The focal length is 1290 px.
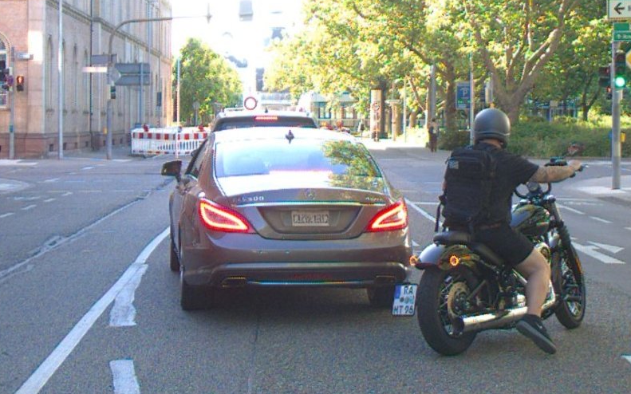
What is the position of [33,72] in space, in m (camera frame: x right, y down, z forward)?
(-10.54, -4.41, 47.83)

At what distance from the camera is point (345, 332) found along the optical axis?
934 cm

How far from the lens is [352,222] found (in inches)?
384

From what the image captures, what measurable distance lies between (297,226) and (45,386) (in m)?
2.68

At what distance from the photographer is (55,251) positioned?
15.4m

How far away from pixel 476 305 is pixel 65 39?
4606 centimetres

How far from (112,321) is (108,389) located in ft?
7.95

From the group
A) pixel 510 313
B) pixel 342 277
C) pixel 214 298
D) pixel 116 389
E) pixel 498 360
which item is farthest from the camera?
pixel 214 298

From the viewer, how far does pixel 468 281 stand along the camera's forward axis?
865 cm

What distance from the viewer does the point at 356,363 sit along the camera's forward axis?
324 inches

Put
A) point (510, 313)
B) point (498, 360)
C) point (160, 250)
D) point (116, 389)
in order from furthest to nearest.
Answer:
1. point (160, 250)
2. point (510, 313)
3. point (498, 360)
4. point (116, 389)

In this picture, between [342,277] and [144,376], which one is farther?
[342,277]

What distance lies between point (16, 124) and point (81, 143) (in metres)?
9.08

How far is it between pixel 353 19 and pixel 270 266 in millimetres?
68045

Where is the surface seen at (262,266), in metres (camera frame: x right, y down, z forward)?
(-0.40, 0.49, 9.55)

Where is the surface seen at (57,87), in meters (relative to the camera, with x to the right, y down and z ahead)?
(-10.27, -4.16, 51.01)

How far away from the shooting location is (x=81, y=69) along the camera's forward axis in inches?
2237

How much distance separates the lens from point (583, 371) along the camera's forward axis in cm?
807

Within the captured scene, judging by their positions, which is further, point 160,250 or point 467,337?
point 160,250

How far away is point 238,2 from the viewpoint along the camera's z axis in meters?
51.6

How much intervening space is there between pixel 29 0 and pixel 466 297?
1630 inches

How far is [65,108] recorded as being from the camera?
53507mm

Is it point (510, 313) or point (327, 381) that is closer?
point (327, 381)
